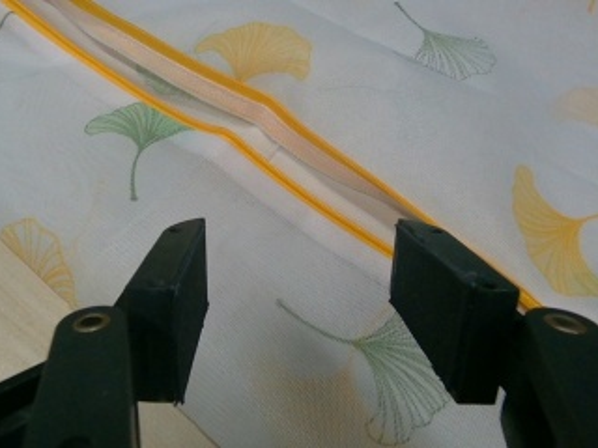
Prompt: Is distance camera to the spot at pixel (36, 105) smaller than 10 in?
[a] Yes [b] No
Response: a

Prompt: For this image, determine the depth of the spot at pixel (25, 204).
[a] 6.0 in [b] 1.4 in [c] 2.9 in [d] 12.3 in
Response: a

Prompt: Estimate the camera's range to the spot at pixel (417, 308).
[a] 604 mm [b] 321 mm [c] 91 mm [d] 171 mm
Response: c

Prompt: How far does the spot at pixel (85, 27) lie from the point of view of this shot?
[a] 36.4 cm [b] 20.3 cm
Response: b

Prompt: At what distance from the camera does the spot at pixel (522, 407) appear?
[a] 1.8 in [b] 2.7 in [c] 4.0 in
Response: b

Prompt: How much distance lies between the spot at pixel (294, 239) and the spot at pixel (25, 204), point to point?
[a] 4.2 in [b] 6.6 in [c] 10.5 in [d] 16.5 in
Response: a

